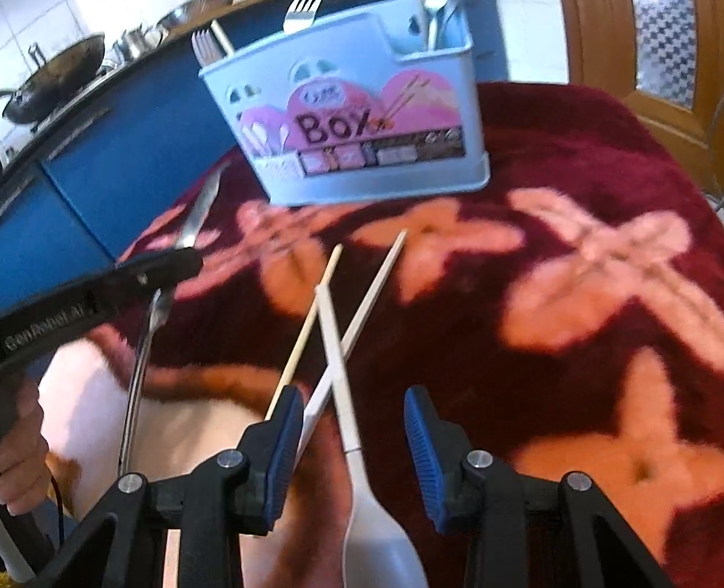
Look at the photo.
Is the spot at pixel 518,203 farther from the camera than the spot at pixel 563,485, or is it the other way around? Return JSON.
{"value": "spot at pixel 518,203"}
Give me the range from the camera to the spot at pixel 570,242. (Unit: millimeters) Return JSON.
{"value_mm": 170}
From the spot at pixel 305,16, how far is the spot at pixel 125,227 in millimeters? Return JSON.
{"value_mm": 587}
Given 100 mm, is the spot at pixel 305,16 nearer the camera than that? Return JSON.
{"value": false}
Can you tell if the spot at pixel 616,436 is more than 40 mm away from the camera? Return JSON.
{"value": true}
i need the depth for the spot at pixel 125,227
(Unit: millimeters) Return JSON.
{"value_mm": 577}
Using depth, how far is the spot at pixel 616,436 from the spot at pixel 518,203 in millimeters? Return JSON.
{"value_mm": 158}
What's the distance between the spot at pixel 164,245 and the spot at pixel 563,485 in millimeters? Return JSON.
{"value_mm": 355}
